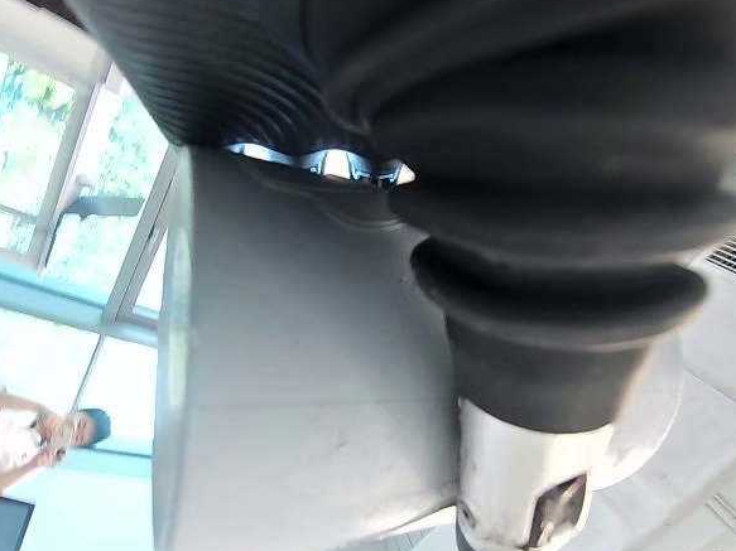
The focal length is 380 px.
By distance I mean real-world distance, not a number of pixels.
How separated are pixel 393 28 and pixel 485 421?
6.3 centimetres

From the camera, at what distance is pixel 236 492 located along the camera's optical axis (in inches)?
2.39

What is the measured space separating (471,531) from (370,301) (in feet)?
0.180

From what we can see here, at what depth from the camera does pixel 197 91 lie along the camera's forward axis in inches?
2.96

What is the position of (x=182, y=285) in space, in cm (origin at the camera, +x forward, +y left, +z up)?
(7.0, 3.3, -0.2)

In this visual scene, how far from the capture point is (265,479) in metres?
0.062

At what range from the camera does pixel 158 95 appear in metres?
0.077

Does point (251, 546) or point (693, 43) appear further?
point (251, 546)

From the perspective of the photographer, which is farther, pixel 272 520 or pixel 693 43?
pixel 272 520

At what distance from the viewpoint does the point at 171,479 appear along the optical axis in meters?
0.061

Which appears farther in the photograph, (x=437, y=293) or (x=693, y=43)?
(x=437, y=293)

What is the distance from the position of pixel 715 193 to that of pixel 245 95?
0.254 feet

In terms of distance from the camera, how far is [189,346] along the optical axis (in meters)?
0.064

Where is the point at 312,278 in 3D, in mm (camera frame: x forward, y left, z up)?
(75, 11, -1)

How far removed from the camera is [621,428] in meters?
0.091

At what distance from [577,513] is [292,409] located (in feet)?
0.206

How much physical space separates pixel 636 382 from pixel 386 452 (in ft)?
0.161

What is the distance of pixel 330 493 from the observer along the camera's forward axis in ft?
0.215

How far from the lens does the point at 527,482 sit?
0.222ft

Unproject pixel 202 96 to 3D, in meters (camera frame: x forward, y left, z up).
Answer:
(0.077, 0.031, 0.034)
